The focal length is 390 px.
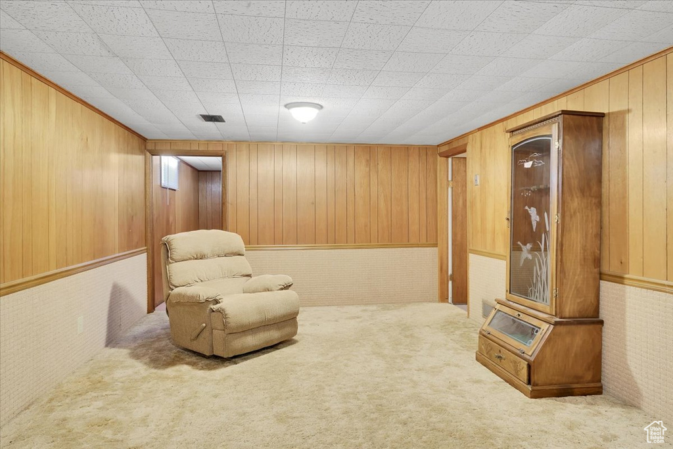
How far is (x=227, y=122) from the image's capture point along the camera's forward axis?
4.00 metres

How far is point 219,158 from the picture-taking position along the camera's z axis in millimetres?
6289

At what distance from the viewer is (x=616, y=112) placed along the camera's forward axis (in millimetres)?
2568

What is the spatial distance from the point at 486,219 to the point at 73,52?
12.3 ft

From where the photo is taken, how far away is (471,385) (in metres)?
2.68

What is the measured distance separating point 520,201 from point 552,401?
140 cm

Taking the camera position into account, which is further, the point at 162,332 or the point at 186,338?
the point at 162,332

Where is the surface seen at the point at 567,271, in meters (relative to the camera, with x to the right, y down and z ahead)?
(1.53, 0.31, 2.57)

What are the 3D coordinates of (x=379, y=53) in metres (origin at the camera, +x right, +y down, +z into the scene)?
(0.25, -1.01, 2.30)

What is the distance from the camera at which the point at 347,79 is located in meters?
2.72

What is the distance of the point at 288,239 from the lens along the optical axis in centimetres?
511

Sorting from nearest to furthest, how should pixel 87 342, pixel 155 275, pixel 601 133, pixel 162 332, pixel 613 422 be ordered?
pixel 613 422
pixel 601 133
pixel 87 342
pixel 162 332
pixel 155 275

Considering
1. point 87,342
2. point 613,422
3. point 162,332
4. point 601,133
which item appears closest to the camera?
point 613,422

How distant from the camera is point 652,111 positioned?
2326mm

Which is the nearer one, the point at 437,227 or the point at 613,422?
the point at 613,422

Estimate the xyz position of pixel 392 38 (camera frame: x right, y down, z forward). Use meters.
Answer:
(0.30, -1.00, 2.10)

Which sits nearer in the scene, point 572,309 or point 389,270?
point 572,309

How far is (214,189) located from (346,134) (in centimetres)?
426

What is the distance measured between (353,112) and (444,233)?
2.42m

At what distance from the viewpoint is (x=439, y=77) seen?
2.70m

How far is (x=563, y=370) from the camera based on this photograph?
255 centimetres

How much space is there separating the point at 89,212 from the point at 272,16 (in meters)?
2.46

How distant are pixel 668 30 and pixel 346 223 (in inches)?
146
